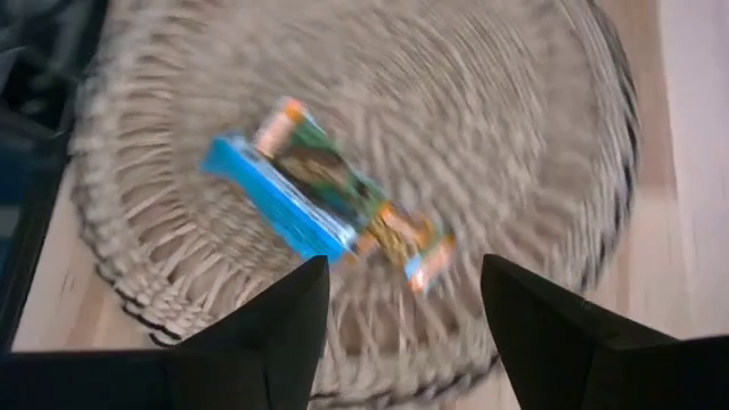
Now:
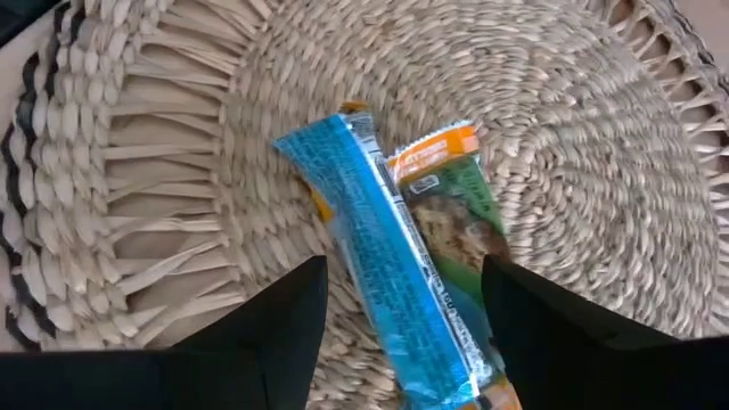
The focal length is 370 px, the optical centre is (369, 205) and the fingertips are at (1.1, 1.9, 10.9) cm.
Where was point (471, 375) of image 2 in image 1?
[334, 236]
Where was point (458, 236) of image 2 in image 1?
[305, 165]
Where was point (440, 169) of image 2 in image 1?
[289, 134]
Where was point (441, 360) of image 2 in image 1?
[315, 236]
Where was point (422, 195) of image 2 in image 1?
[282, 153]
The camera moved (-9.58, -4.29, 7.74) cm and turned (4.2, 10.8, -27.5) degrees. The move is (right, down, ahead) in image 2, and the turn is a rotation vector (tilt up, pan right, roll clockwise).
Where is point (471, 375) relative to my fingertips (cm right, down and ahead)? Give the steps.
Match in image 1: (334, 236)
Lens distortion: small
Corrected for the turn = (334, 236) rotated by (-4.2, -10.8, 27.5) degrees = (246, 227)
Shift in x = 246 - 471 = -225 px
Pixels from centre = 246 - 369 = -123 px
Depth = (focal length × move right - pixels from centre × move ahead) / shift = (370 × (-9.58) - (-123) × 7.74) / (-225) = (-3544.6 - (-952.02)) / (-225) = -2592.58 / (-225) = 11.5 cm
Right of the camera = (x - centre x) × depth / focal length = (471 - 369) × 11.5 / 370 = 3.2 cm
Down from the camera = (y - centre y) × depth / focal length = (375 - 205) × 11.5 / 370 = 5.3 cm
Offset = (right, down, depth) - fingertips = (3.2, 5.3, 11.5) - (1.1, 1.9, 10.9) = (2.1, 3.4, 0.6) cm
Between the fingers? no
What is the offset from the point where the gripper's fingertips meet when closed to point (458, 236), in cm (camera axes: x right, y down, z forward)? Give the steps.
Match in image 1: (305, 165)
Lens distortion: small
Corrected for the turn = (305, 165) rotated by (-4.2, -10.8, 27.5) degrees = (254, 147)
Shift in x = 254 - 458 = -204 px
Pixels from centre = 254 - 369 = -115 px
Depth = (focal length × move right - pixels from centre × move ahead) / shift = (370 × (-9.58) - (-115) × 7.74) / (-204) = (-3544.6 - (-890.1)) / (-204) = -2654.5 / (-204) = 13.0 cm
Right of the camera = (x - centre x) × depth / focal length = (458 - 369) × 13.0 / 370 = 3.1 cm
Down from the camera = (y - centre y) × depth / focal length = (236 - 205) × 13.0 / 370 = 1.1 cm
Offset = (right, down, depth) - fingertips = (3.1, 1.1, 13.0) - (1.1, 1.9, 10.9) = (2.0, -0.8, 2.1) cm
Between the fingers? no
